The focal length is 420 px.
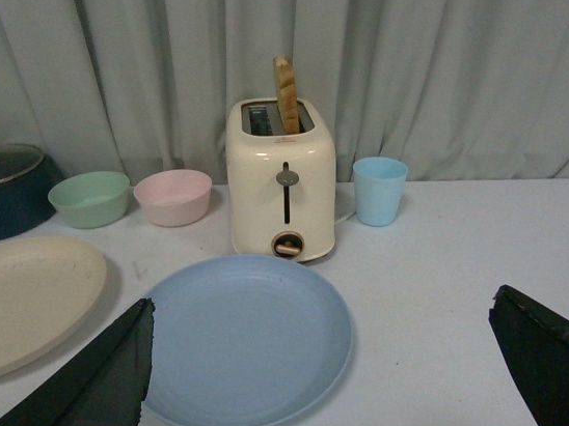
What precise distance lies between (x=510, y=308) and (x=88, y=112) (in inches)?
26.28

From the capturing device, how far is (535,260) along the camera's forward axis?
54.1 centimetres

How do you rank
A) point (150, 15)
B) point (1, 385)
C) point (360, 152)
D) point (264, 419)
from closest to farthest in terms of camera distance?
point (264, 419), point (1, 385), point (150, 15), point (360, 152)

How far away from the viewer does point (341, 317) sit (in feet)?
1.397

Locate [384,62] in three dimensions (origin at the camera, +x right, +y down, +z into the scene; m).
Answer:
(0.144, -0.217, 0.596)

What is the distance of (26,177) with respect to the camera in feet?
1.923

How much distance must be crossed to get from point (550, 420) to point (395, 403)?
1.017 feet

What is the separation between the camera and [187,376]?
0.381 meters

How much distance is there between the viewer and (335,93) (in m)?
0.616

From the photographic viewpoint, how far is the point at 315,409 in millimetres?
357

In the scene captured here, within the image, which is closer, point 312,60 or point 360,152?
point 312,60

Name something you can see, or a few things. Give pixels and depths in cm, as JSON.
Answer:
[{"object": "blue plate", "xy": [242, 339], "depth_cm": 42.1}]

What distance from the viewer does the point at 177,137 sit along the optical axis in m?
0.669

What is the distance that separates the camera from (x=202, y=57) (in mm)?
582

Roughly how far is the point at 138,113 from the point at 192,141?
0.094 meters

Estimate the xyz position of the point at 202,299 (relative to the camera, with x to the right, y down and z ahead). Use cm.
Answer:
(-9.3, 9.8, 47.0)

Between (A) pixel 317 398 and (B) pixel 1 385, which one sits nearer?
(A) pixel 317 398

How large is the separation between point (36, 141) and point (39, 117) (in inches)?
2.29
